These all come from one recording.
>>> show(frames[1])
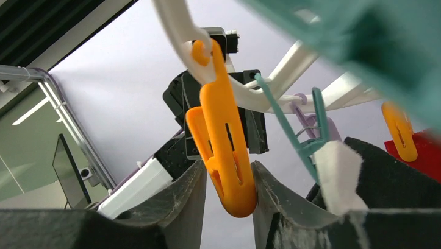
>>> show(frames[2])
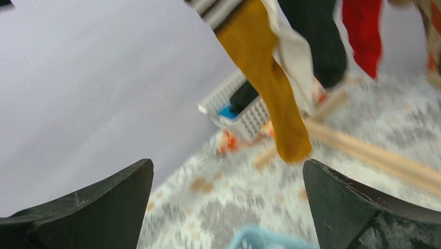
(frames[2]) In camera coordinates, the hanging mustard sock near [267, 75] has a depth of 328 millimeters.
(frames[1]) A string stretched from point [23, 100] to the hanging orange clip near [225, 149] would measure 3359 millimeters.
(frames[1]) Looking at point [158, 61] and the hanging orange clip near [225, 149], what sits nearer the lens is the hanging orange clip near [225, 149].
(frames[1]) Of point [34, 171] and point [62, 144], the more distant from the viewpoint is point [34, 171].
